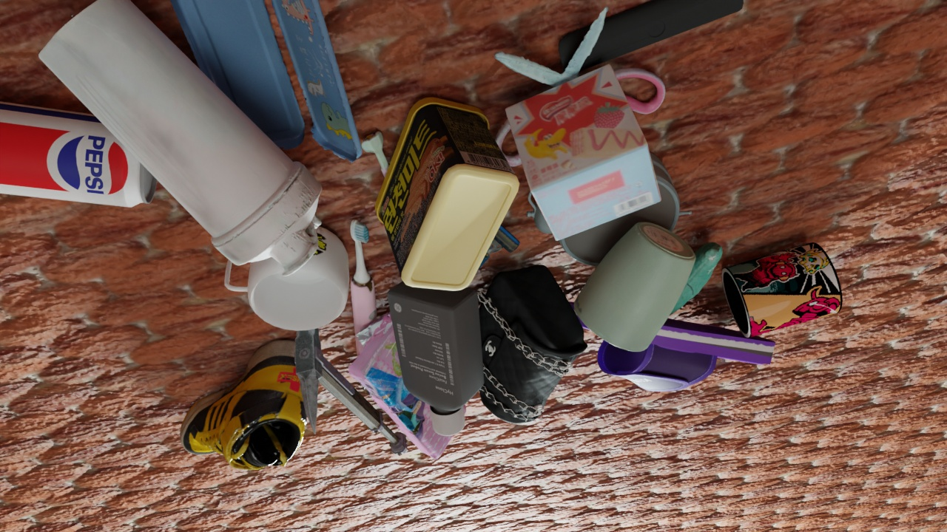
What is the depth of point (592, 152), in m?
0.51
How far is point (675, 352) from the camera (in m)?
0.74
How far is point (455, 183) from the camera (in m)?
0.54
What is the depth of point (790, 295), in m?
0.73
